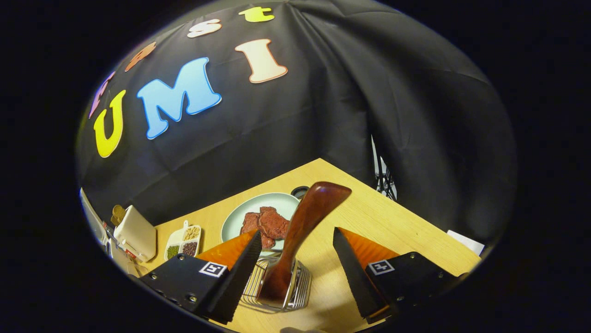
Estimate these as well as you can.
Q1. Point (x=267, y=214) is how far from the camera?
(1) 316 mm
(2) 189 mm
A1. 1

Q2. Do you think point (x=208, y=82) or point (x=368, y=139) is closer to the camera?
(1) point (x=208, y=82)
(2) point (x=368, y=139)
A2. 1

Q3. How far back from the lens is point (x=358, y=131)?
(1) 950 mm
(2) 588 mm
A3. 2

